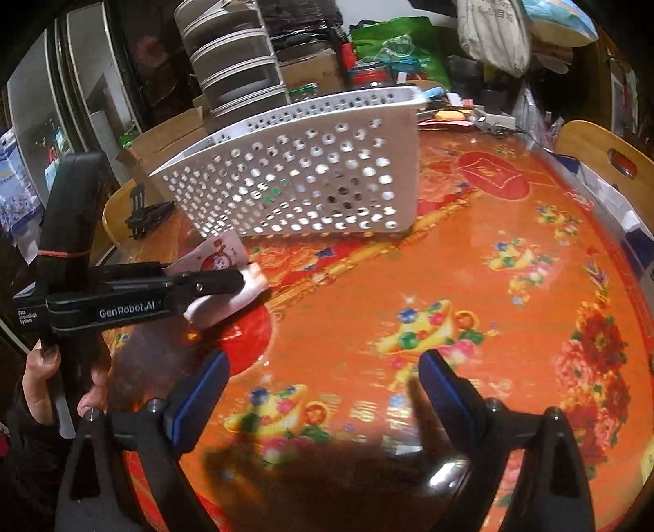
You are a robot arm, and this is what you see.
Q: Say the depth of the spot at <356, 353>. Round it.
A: 0.16 m
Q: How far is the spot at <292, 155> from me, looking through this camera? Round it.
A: 0.18 m
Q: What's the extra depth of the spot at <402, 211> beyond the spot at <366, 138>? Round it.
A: 0.05 m
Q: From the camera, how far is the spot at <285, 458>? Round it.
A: 0.12 m
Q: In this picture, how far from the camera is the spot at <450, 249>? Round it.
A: 0.20 m
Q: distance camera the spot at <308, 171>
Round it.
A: 0.18 m
